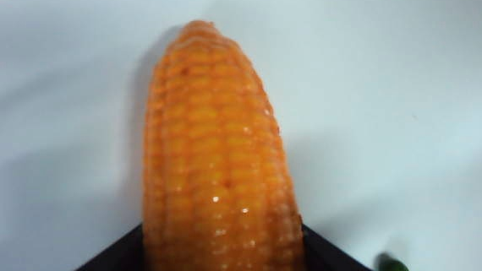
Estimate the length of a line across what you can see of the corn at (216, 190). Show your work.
Real span ~ 4.2 cm
Endpoints: (144, 192), (292, 188)
Apparent span = sqrt((292 - 144)**2 + (192 - 188)**2) = 148 px
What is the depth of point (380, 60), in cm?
16.2
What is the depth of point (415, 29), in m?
0.167
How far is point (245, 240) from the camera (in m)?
0.094
